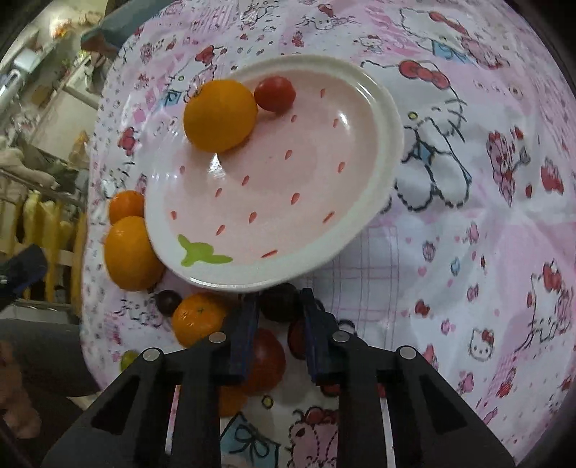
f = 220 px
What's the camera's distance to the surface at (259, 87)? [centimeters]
About 14.7 cm.
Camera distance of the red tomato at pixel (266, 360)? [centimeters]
About 10.6 cm.
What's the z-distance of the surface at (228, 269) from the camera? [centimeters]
About 12.4 cm.
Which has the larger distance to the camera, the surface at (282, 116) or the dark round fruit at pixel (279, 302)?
The surface at (282, 116).
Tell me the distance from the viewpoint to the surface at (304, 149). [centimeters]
About 14.8 cm.
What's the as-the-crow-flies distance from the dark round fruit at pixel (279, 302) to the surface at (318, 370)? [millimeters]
About 53 mm.
